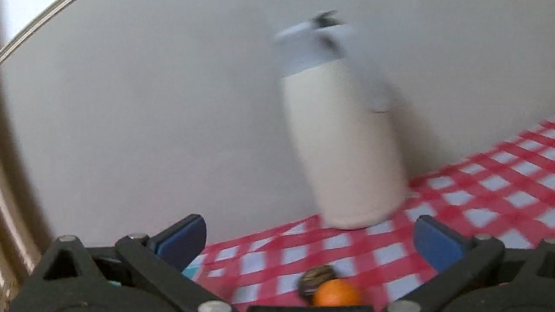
Q: Which is further into the scene, the cream thermos jug or the orange?
A: the cream thermos jug
Q: how long is the thing, the cream thermos jug
Measure in cm.
A: 26.5cm
Q: the depth at the dark fruit? Measure in cm.
A: 28.4cm
